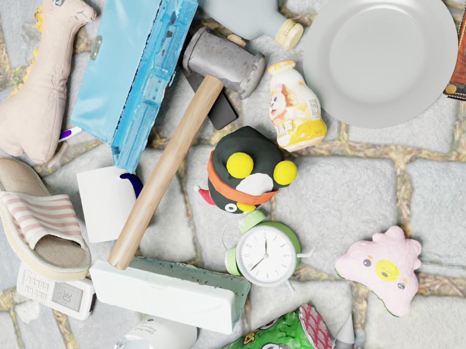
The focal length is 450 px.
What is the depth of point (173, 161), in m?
0.538
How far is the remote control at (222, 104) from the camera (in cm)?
61.1
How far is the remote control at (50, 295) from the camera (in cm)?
69.6
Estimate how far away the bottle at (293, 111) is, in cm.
55.1
